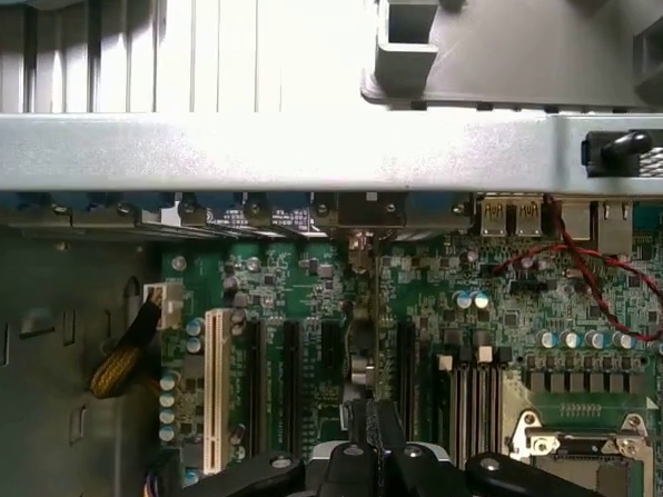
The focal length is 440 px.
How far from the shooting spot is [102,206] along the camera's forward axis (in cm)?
13.3

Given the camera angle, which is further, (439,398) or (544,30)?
(544,30)

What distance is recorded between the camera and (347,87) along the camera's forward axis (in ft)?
0.855

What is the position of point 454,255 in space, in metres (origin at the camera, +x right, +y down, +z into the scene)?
(0.067, 0.004, 0.239)

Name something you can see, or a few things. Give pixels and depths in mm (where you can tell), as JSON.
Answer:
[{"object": "board", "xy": [518, 302], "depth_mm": 237}, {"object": "tray", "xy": [518, 45], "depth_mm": 253}, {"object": "case wall", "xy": [318, 150], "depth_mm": 91}, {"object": "gpu", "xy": [359, 357]}, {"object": "red wire", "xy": [607, 289]}]

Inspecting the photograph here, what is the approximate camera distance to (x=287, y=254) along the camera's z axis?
0.244 metres

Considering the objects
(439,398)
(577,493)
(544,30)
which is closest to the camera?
(577,493)

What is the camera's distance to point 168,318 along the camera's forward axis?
22.7cm

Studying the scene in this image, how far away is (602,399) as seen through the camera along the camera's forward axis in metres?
0.233

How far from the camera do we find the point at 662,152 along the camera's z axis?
8.9 centimetres

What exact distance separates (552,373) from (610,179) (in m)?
0.173

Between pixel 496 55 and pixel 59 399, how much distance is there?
0.280m

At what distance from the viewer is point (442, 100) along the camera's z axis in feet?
0.838

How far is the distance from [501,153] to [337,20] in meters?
0.209

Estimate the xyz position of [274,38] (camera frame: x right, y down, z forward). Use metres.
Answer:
(-0.034, -0.126, 0.261)

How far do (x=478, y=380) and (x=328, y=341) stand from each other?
82 mm

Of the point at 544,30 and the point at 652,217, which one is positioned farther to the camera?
the point at 544,30

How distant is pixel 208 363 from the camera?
9.09 inches
